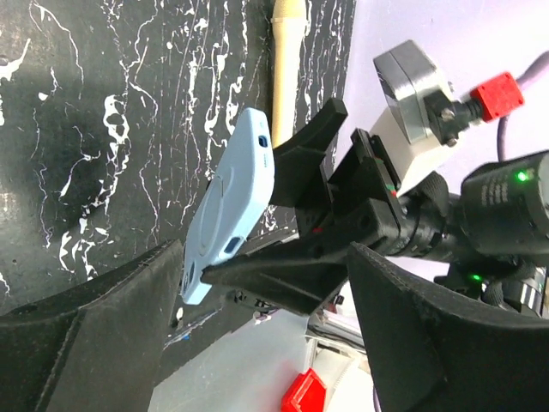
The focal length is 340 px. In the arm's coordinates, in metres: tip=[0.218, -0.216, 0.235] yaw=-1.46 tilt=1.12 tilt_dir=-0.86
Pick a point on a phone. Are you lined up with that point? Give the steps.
Phone: at (238, 192)
Where the gripper would land if lowered vertically: (20, 183)
Error right in the picture ≈ 0.028 m
Error up in the picture ≈ 0.014 m (as if seen from straight overhead; perspective puts the point's pixel below the landing spot)
Picture right, in the arm's axes = (cos(yaw), sin(yaw)) = (cos(-1.46), sin(-1.46)) = (0.111, -0.994)
Picture up, in the arm's axes = (-sin(yaw), cos(yaw)) = (0.994, 0.111)
Move = error right × picture right + error up × picture up = 0.028 × (0.111, -0.994) + 0.014 × (0.994, 0.111) = (0.017, -0.026) m
Target = tip + move = (0.218, -0.216) + (0.017, -0.026) = (0.235, -0.242) m
Distance to move = √(0.017² + (-0.026)²) = 0.031 m
Lined up (within 0.02 m)? 0.031 ≥ 0.02, so no
